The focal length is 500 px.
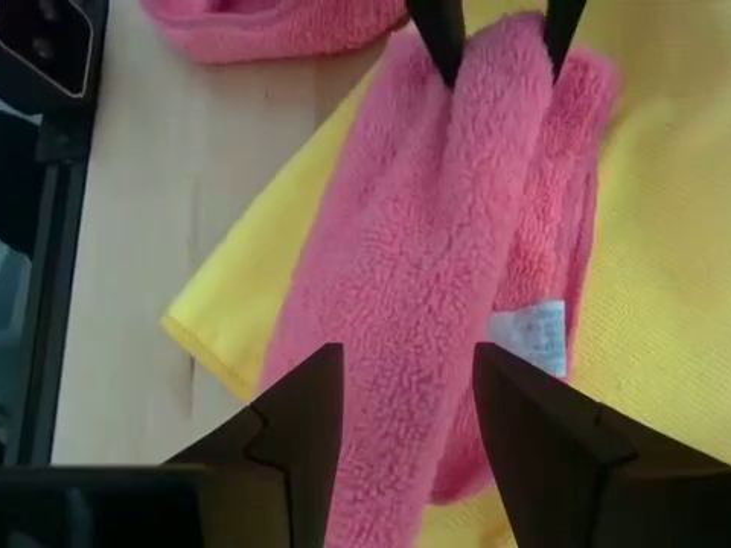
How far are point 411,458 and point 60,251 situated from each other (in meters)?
0.176

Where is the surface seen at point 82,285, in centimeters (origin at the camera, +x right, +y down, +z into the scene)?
(-11.6, 0.5, 20.3)

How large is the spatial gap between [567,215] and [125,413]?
17.2cm

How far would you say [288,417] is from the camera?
70 mm

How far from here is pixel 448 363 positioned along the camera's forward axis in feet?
0.385

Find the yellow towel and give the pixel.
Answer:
(708,229)

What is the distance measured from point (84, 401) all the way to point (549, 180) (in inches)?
7.33

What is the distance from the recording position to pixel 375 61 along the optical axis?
0.207m

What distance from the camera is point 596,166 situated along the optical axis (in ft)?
0.546

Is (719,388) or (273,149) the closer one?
(719,388)

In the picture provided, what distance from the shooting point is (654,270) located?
0.158 meters

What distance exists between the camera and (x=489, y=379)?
0.094 m

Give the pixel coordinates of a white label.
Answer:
(533,335)

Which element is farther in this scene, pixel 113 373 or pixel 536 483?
pixel 113 373

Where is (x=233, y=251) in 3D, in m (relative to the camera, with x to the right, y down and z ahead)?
(-0.051, -0.008, 0.192)

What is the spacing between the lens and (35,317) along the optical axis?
0.201 meters

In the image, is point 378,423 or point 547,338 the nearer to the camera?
point 378,423

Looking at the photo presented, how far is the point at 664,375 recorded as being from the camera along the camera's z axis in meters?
0.150

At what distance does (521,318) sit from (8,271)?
0.206 meters
